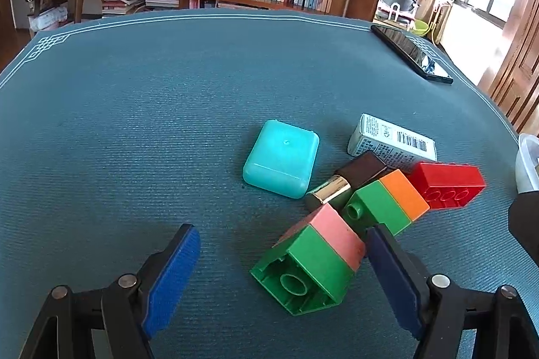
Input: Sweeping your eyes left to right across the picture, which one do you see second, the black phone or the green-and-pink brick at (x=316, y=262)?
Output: The black phone
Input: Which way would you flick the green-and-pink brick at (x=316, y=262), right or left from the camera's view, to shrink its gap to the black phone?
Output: Right
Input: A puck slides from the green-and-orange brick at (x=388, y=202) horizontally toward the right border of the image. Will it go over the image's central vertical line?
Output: No
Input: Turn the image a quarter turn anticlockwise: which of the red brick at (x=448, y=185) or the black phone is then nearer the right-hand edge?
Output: The red brick
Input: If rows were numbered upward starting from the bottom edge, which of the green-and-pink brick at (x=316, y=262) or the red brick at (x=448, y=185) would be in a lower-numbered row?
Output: The green-and-pink brick
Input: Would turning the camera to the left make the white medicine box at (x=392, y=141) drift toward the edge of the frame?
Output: Yes
